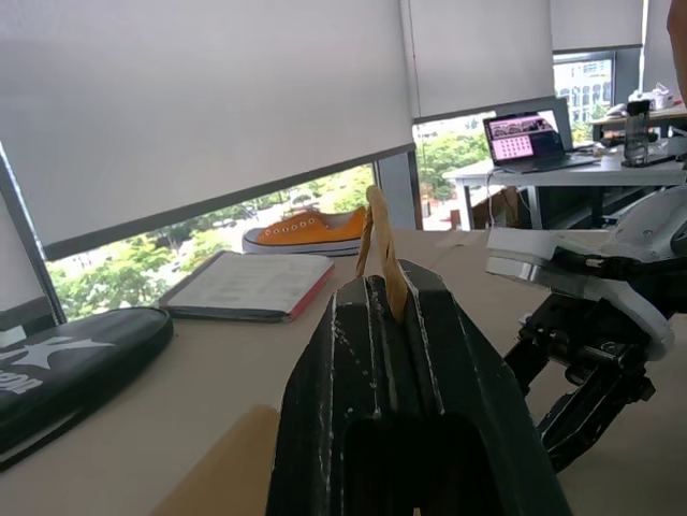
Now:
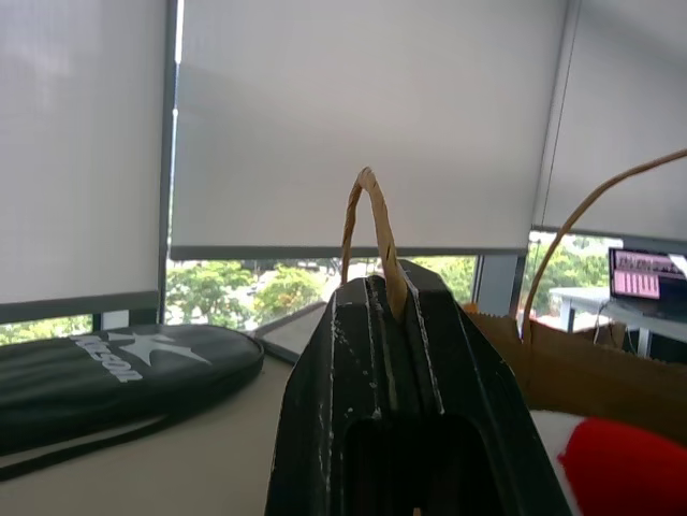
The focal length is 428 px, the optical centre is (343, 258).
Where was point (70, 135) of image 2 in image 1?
out of view
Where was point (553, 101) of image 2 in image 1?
out of view
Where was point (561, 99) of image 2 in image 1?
out of view
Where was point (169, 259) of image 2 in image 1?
[47, 261]
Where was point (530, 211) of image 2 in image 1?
[407, 106]
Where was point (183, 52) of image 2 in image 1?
out of view
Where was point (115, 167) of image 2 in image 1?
out of view
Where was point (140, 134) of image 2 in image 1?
out of view
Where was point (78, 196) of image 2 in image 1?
out of view
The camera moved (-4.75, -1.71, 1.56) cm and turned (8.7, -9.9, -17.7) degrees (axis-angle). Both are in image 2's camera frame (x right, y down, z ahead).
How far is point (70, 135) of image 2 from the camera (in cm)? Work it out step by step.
Match in image 1: out of view, so can't triangulate
Depth by eye: about 55.0 cm
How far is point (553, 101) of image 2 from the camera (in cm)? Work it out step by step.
Match in image 1: out of view, so can't triangulate
Depth by eye: about 124.1 cm
